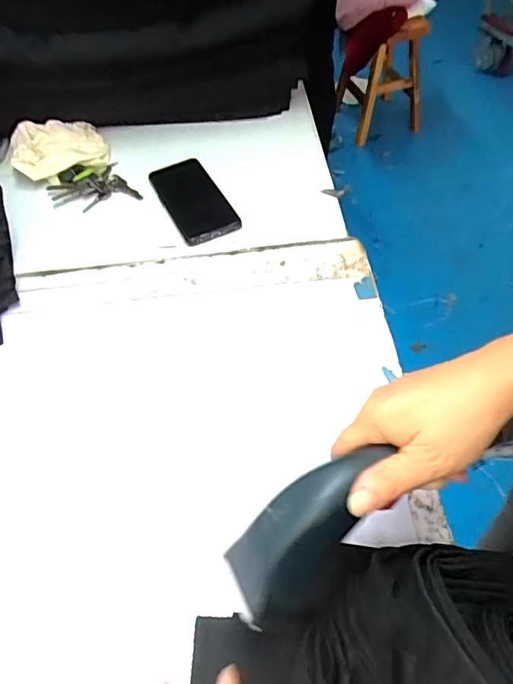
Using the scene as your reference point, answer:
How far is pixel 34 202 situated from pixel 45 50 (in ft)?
0.653

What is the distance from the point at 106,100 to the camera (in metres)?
0.737

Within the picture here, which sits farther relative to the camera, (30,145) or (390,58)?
(390,58)

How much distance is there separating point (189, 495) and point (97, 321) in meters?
0.228

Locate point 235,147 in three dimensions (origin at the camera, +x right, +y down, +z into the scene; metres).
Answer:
(-0.035, -0.327, 0.828)

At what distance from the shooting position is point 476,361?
318 millimetres

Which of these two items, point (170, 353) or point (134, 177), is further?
point (134, 177)

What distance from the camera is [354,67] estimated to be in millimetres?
2261

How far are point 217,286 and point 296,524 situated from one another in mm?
324

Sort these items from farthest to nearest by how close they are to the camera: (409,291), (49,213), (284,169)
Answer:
(409,291) → (284,169) → (49,213)

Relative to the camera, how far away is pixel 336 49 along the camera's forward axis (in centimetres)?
202.6

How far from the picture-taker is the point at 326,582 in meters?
0.360

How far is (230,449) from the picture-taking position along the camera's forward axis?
58.4 centimetres

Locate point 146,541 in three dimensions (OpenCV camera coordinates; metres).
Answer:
(-0.123, 0.223, 0.549)

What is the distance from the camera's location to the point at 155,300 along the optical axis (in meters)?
0.560

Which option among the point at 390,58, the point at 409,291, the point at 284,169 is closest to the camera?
the point at 284,169

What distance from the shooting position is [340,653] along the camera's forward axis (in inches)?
11.24

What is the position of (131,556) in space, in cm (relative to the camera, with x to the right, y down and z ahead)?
(-13.8, 23.6, 54.3)

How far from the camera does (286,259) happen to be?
588 mm

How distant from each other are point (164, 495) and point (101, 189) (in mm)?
421

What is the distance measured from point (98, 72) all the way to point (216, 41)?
171mm

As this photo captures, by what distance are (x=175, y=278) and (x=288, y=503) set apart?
34.7cm

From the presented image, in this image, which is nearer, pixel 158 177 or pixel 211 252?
pixel 211 252
